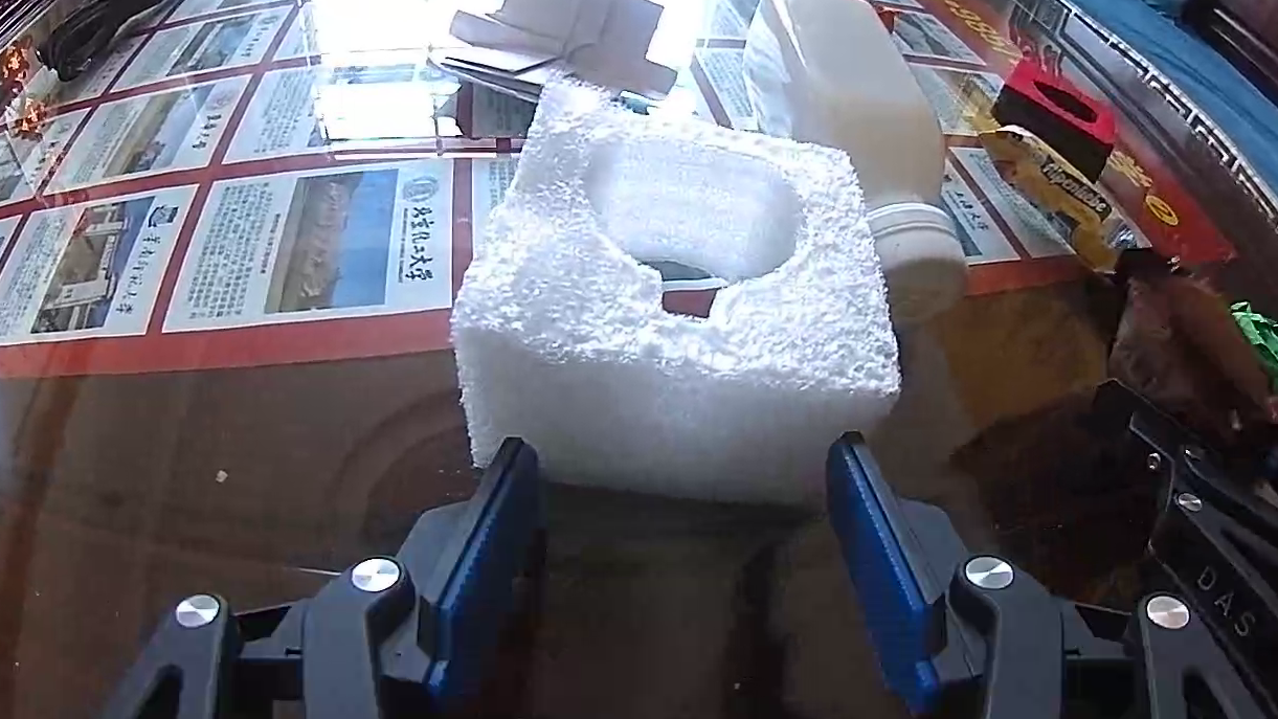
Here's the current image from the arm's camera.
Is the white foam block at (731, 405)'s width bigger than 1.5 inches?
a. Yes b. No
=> a.
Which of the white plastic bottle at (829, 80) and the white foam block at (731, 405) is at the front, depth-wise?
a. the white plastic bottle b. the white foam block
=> b.
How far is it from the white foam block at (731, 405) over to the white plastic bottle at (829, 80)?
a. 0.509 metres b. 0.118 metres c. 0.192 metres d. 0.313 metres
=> b.
